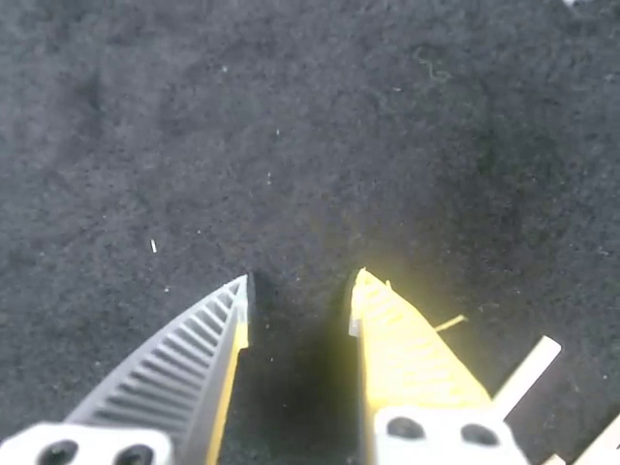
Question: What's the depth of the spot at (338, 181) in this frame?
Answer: 4.4 in

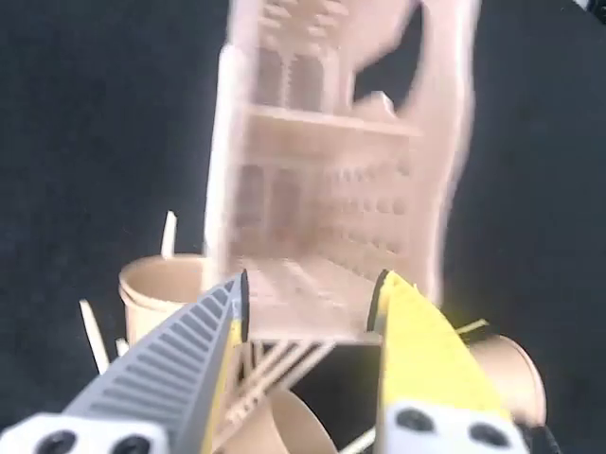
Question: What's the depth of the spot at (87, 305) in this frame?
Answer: 10.7 in

